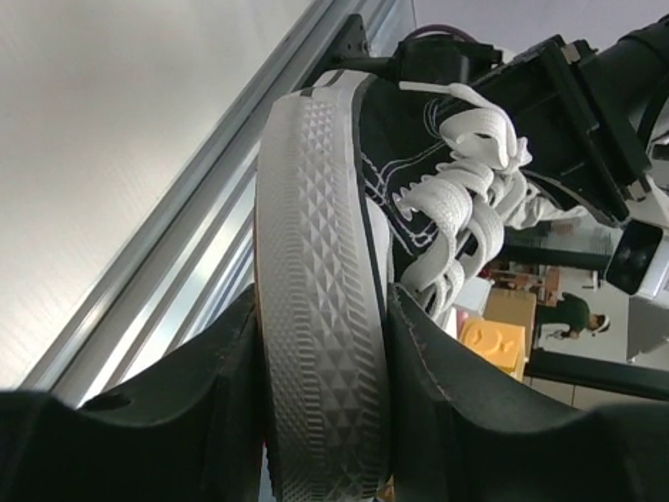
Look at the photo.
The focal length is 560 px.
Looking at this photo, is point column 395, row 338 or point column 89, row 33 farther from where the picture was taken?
Point column 89, row 33
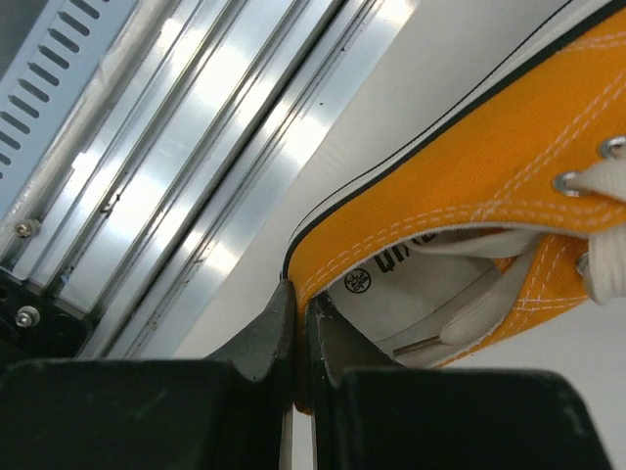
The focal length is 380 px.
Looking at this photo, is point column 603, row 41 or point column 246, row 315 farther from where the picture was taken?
Point column 246, row 315
